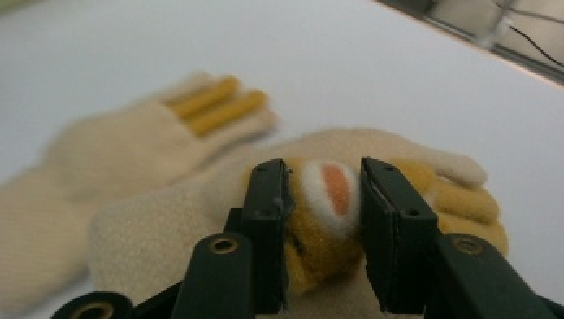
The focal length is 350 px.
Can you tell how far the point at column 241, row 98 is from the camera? 27.1 cm
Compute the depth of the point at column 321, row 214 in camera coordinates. 9.5 cm
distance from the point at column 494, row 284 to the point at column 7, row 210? 25.6 cm
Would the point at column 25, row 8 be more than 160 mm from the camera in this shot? yes
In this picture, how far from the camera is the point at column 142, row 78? 29.3 cm
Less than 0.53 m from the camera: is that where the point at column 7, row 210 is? yes
